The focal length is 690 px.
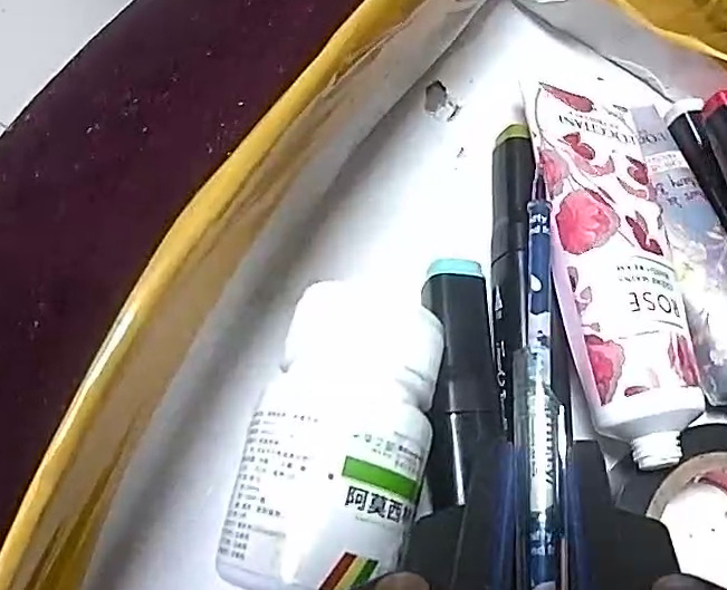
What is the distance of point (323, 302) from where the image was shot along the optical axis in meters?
0.122

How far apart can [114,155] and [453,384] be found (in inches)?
3.72

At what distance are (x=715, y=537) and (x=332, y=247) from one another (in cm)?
11.2

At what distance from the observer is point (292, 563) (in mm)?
103

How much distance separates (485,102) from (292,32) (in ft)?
0.179

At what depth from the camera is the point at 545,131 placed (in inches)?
5.93

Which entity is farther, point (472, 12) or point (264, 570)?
point (472, 12)

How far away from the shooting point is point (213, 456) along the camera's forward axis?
0.132 m

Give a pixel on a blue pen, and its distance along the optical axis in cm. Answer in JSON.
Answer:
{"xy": [542, 415], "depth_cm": 12.2}

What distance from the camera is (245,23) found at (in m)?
0.171

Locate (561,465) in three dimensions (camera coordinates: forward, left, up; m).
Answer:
(0.116, -0.034, -0.031)

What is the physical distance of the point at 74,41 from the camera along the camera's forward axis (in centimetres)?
99.8

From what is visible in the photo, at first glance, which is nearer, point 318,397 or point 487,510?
point 487,510

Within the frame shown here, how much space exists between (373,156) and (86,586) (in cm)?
11.3

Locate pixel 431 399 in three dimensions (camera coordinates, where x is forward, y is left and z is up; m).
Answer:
(0.123, -0.012, -0.019)

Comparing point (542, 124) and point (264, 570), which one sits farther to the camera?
point (542, 124)

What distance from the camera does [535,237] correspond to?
14.2cm

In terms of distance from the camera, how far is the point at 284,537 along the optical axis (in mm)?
105
